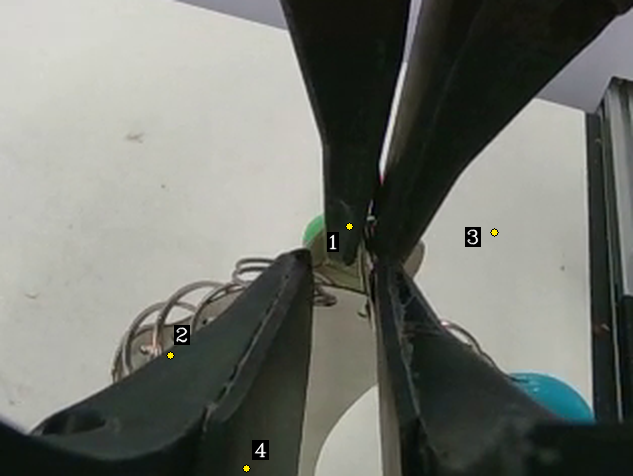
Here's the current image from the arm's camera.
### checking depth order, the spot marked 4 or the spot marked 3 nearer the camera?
The spot marked 4

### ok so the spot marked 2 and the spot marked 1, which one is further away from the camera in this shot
The spot marked 1

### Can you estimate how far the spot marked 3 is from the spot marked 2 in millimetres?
454 mm

